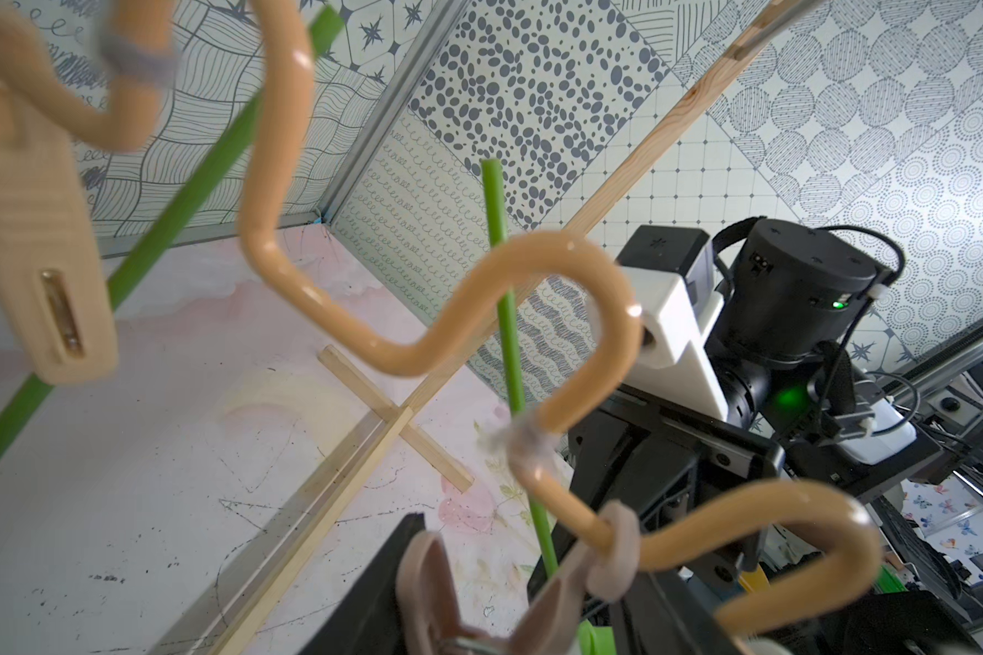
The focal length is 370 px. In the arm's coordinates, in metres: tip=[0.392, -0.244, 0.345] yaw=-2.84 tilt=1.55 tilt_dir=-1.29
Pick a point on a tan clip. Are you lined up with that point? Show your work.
Tan clip: pixel (439, 635)
Spot straight below the gripper: below the image
Error right in the image: about -0.013 m
Error up in the image: about -0.021 m (measured in the arm's xy plane; from this camera angle, the point appears above the landing spot)
Image right, in the arm's axes = (cos(yaw), sin(yaw)) = (cos(-2.84), sin(-2.84)) = (-0.955, -0.297)
Image up, in the arm's axes = (-sin(yaw), cos(yaw)) = (0.297, -0.955)
Move = error right * image right + error up * image up = -0.013 * (-0.955, -0.297) + (-0.021) * (0.297, -0.955) = (0.006, 0.024) m
Target = tip + move = (0.392, -0.244) + (0.006, 0.024) = (0.398, -0.220) m
Length of the move = sqrt(0.006^2 + 0.024^2) = 0.025 m
Lined up (within 0.02 m)? 0.025 >= 0.02, so no
